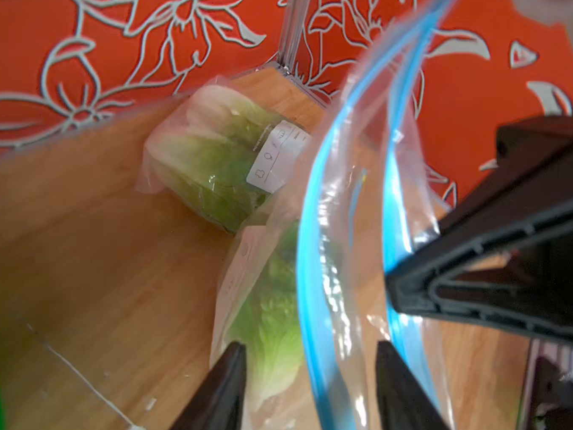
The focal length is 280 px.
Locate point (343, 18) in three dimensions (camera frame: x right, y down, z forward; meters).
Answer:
(0.124, -0.398, 0.579)

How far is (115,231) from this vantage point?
38.9 cm

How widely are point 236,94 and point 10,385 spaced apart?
1.268ft

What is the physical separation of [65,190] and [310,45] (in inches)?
22.40

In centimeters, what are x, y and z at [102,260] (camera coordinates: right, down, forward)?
(-21.9, 4.9, 36.8)

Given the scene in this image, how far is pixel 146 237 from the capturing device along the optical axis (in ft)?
1.292

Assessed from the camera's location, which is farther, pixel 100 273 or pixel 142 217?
pixel 142 217

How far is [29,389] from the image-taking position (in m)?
0.297

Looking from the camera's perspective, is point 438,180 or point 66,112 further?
point 438,180

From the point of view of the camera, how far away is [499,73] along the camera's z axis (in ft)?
1.453

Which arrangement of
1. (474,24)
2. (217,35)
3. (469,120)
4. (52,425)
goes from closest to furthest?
(52,425)
(474,24)
(469,120)
(217,35)

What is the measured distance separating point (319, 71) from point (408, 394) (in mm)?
730

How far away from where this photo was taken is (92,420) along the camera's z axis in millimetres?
295

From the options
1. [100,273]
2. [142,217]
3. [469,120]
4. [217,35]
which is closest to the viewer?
[100,273]

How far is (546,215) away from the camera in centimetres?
8.1

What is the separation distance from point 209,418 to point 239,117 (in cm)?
37.4

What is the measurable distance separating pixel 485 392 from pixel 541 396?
0.294 ft

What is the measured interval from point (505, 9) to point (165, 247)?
23.84 inches

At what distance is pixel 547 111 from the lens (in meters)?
0.422

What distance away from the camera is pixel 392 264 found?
10.5 centimetres

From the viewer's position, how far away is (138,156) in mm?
454

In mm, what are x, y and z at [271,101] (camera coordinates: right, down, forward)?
(-30, -227, 596)

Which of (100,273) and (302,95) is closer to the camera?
(100,273)
